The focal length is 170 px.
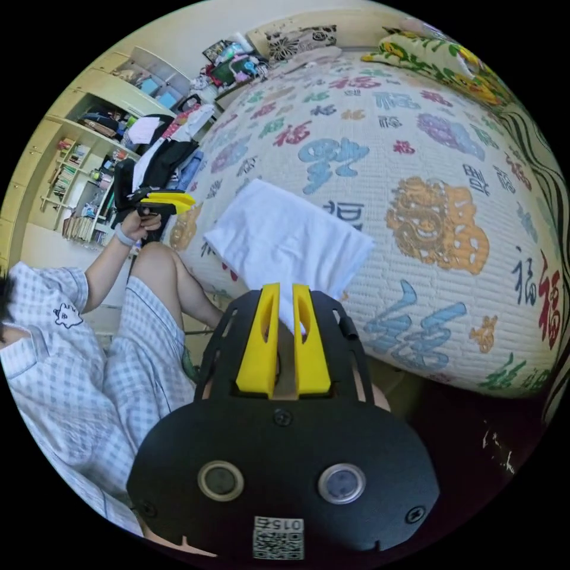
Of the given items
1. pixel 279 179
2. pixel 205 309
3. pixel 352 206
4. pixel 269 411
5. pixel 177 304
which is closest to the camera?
pixel 269 411

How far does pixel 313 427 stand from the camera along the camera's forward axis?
0.136 feet

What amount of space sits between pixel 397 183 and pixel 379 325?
22.2 cm

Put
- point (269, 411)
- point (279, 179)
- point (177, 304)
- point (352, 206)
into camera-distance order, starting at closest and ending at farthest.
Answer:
point (269, 411), point (352, 206), point (279, 179), point (177, 304)

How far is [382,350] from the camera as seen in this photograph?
0.704 ft

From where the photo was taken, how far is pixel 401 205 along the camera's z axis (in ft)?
0.631

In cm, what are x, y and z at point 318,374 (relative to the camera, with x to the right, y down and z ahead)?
(1.3, 3.5, 6.2)

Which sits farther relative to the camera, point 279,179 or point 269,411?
point 279,179

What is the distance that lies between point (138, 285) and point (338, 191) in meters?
0.493

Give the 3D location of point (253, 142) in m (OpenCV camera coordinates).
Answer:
(-0.101, -0.439, 0.377)

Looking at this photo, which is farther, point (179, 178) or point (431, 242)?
point (179, 178)

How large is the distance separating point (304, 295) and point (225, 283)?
288 mm

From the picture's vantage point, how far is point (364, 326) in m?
0.208

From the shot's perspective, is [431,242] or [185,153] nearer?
[431,242]

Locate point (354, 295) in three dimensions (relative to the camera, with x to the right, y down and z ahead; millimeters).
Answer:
(89, 8, 209)

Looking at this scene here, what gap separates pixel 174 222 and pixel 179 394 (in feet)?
1.769

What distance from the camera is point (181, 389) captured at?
10.29 inches

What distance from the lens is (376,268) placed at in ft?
0.656

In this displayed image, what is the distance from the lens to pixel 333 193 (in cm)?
24.1

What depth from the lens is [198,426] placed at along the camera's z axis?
0.039 m

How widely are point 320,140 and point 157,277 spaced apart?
20.48 inches

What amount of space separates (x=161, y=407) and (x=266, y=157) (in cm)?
57.1

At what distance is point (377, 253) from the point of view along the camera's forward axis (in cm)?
20.2
